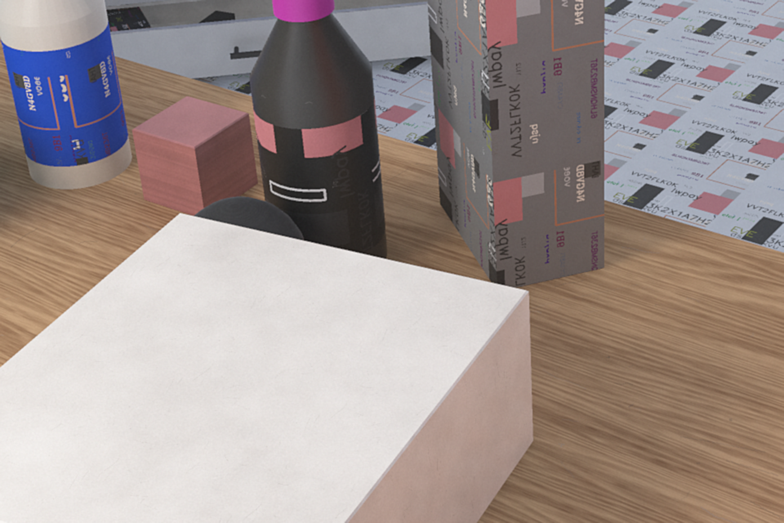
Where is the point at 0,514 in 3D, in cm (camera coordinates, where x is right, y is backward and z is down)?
(-14.0, -58.2, 9.1)

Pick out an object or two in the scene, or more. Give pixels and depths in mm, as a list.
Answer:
- bottle [319,129]: 794 mm

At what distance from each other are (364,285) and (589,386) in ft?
0.428

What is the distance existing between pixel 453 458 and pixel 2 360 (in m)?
0.274

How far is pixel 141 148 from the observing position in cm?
91.1

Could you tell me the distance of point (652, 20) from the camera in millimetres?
2882

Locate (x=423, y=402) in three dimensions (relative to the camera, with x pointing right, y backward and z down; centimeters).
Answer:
(1.2, -62.1, 5.4)

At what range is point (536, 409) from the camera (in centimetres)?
74.4

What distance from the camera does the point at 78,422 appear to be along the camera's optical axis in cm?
62.5

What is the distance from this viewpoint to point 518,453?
71.0 cm

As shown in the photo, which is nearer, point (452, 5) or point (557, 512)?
point (557, 512)

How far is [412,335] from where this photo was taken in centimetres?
65.9

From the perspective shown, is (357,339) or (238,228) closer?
(357,339)

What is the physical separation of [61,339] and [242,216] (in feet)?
0.446

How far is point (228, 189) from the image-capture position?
91.8 centimetres

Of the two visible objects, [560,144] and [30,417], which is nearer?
[30,417]

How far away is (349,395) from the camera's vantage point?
0.628m

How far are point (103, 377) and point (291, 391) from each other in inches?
3.07
